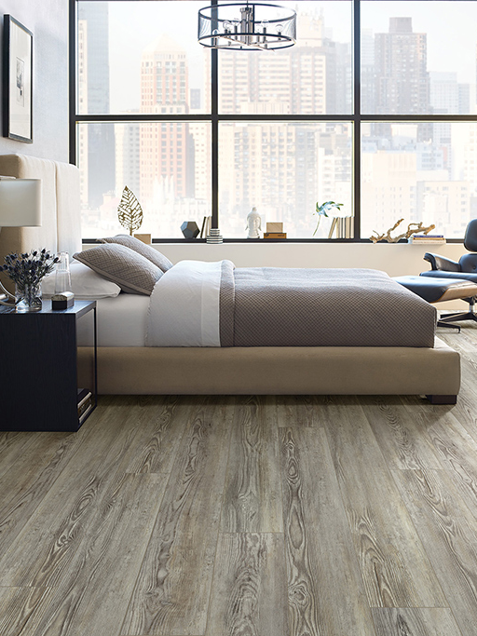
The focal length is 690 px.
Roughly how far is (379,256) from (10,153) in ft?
11.9

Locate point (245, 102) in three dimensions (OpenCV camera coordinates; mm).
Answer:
(68, -2109, 6773)

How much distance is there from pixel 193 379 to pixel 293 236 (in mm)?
3767

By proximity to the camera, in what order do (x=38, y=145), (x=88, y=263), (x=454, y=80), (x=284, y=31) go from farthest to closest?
(x=454, y=80) → (x=38, y=145) → (x=284, y=31) → (x=88, y=263)

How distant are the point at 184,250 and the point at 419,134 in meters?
2.59

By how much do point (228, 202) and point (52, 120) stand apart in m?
2.06

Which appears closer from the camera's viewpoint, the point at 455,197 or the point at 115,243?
the point at 115,243

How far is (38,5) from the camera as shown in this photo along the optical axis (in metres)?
5.04

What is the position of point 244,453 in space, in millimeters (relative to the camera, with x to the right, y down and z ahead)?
(24, 533, 2693)

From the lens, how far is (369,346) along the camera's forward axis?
11.2 feet

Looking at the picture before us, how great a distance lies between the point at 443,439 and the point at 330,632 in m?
1.52

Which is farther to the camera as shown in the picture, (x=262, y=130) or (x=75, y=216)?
(x=262, y=130)

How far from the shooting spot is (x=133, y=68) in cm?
676

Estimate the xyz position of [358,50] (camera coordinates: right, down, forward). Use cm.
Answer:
(116, -259, 671)

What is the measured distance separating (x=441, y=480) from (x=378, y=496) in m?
0.30

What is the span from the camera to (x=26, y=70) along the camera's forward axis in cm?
462

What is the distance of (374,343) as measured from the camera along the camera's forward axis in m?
3.41

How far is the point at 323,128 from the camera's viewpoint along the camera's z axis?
6793 millimetres

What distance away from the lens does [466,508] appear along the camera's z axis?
2.18 m

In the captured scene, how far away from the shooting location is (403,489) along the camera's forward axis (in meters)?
2.34

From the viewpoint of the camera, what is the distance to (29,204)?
3246mm

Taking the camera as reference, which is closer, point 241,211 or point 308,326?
point 308,326

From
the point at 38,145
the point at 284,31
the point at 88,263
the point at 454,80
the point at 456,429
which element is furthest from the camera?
the point at 454,80
